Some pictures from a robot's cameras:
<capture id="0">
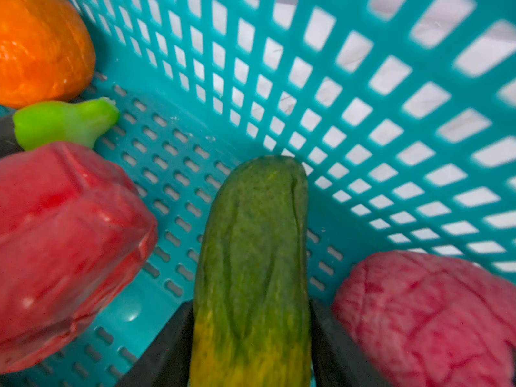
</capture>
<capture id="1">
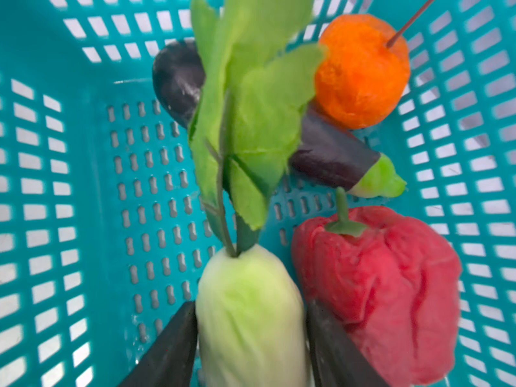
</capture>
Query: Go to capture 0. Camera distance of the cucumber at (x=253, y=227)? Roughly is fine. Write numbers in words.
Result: Eight centimetres.
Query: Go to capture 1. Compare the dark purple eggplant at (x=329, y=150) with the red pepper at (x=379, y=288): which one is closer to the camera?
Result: The red pepper.
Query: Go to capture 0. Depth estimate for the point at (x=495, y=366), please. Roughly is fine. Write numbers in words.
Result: Six centimetres.
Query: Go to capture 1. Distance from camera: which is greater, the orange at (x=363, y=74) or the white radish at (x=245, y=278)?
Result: The orange.
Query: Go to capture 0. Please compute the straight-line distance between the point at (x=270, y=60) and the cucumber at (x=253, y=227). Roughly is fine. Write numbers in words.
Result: Five centimetres.
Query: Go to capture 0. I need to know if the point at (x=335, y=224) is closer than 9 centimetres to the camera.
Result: Nope.
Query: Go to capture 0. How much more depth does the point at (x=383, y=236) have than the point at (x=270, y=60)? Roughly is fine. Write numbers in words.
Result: Four centimetres.
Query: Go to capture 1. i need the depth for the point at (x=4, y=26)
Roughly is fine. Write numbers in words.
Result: Eight centimetres.
